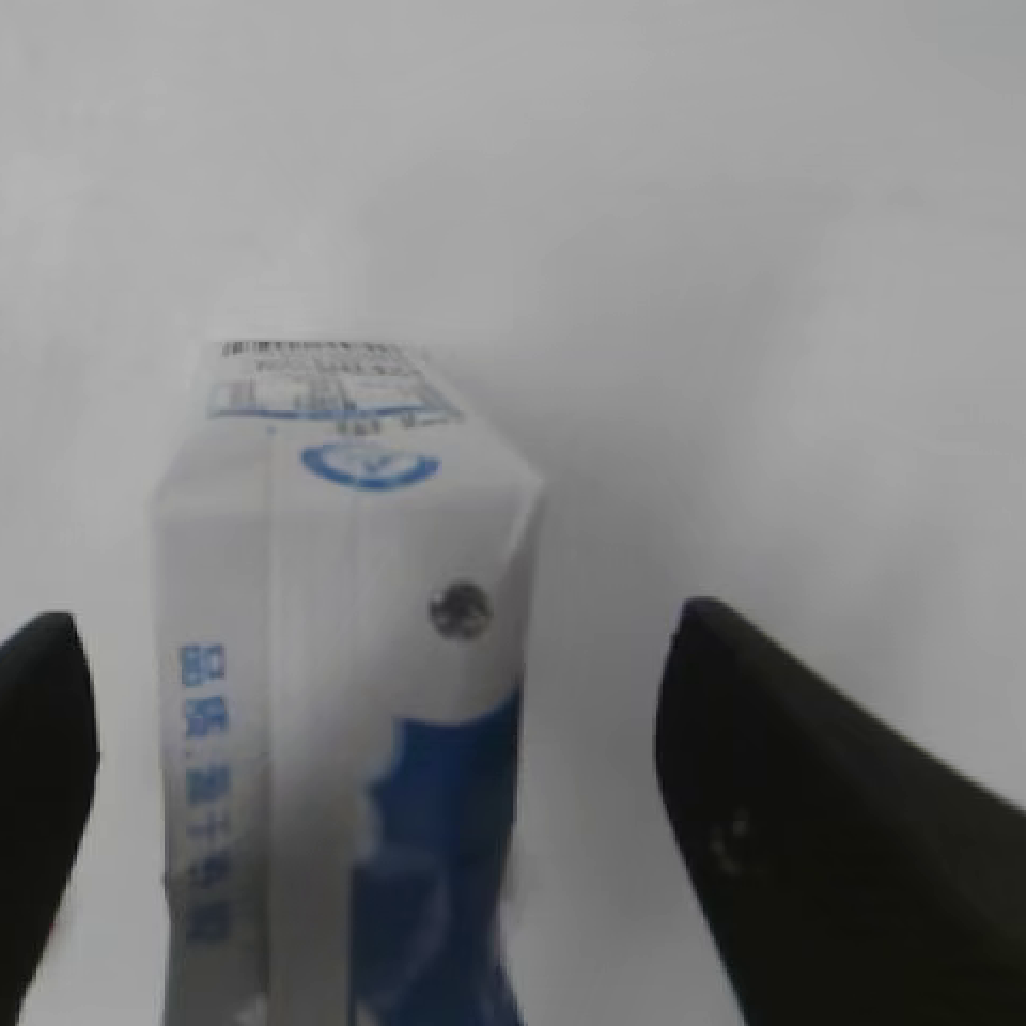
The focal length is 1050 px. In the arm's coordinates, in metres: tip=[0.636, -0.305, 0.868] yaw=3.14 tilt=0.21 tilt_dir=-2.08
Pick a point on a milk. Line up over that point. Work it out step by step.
Milk: pixel (325, 537)
Where the gripper would land: (385, 694)
Error right in the picture ~ -0.007 m
Error up in the picture ~ 0.025 m
Picture right, in the arm's axes = (cos(yaw), sin(yaw)) = (cos(3.14), sin(3.14)) = (-1.000, 0.002)
Picture up, in the arm's axes = (-sin(yaw), cos(yaw)) = (-0.002, -1.000)
Move = error right * picture right + error up * picture up = -0.007 * (-1.000, 0.002) + 0.025 * (-0.002, -1.000) = (0.007, -0.025) m
New position = tip + move = (0.636, -0.305) + (0.007, -0.025) = (0.643, -0.330) m
Length of the move = sqrt(0.007**2 + (-0.025)**2) = 0.026 m
Lined up already (within 0.02 m)? 0.026 >= 0.02, so no
